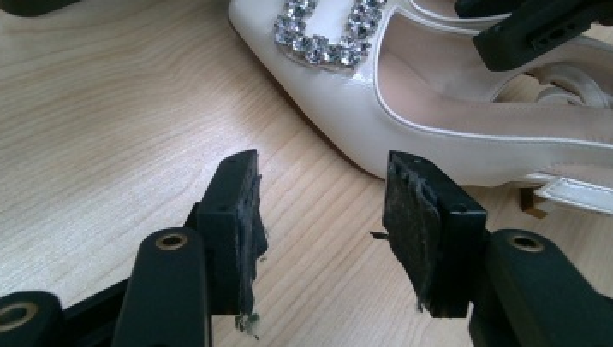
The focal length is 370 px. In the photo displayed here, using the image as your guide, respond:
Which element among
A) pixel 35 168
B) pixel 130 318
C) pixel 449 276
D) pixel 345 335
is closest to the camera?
pixel 130 318

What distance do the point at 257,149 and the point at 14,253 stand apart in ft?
0.328

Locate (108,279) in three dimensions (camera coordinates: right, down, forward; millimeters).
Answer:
(-71, 38, 128)

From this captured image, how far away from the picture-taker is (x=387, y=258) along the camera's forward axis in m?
0.177

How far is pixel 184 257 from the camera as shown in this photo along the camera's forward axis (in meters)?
0.066

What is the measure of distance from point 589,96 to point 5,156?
254mm

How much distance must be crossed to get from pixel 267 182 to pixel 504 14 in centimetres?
14.4

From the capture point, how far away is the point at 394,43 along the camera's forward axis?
0.196 metres

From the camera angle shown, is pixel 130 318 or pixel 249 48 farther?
pixel 249 48

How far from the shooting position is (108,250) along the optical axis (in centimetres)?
13.1

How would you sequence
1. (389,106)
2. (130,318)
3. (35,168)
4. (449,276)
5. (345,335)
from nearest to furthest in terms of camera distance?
(130,318)
(449,276)
(35,168)
(345,335)
(389,106)

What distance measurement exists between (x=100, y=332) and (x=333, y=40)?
136mm

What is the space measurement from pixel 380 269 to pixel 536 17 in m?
0.126

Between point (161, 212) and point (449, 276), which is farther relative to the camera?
point (161, 212)

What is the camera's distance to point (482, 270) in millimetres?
77

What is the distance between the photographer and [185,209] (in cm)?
14.8

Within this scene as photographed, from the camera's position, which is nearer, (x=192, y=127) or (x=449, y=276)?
(x=449, y=276)

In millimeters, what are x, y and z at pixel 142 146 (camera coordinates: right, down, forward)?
(-68, -11, 150)

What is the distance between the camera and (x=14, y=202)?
125 mm

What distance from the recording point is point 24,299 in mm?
57

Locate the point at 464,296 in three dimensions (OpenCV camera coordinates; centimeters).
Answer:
(3.4, 2.7, 8.1)

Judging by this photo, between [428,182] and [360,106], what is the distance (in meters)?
0.082

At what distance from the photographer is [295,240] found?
6.38 inches
